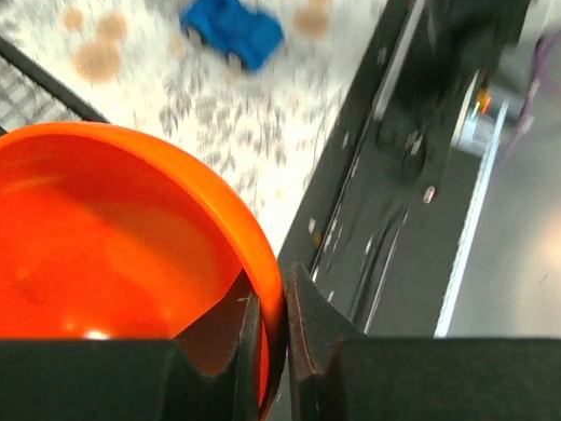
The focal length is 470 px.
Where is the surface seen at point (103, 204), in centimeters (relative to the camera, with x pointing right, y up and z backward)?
(-6.1, 0.2, -16.1)

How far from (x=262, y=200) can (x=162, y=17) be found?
0.713 feet

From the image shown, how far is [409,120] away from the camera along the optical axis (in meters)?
0.456

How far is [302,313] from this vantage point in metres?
0.098

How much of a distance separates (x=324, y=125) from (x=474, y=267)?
194 millimetres

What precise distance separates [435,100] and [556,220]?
0.167m

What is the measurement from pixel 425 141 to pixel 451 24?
0.125 metres

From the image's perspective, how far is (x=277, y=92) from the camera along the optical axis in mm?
459

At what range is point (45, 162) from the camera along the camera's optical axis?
5.60 inches

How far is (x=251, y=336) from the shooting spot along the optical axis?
87 mm

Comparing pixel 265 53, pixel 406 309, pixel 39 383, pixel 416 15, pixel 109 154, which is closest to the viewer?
pixel 39 383

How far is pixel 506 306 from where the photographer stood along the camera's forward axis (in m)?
0.420

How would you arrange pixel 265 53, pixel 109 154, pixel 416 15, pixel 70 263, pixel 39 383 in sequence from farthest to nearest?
pixel 416 15 > pixel 265 53 > pixel 70 263 > pixel 109 154 > pixel 39 383

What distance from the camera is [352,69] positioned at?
1.558 ft

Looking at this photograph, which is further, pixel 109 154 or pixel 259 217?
pixel 259 217

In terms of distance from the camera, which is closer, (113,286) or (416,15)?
(113,286)

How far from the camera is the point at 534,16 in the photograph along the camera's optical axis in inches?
13.70

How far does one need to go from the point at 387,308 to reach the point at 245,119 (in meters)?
0.220

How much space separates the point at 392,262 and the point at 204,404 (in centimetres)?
39.1

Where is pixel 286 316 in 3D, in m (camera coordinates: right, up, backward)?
(0.002, -0.026, -0.116)

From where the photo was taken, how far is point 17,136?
0.126m

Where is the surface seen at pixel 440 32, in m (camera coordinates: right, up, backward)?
(0.126, 0.140, -0.361)

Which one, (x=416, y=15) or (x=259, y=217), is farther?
(x=416, y=15)
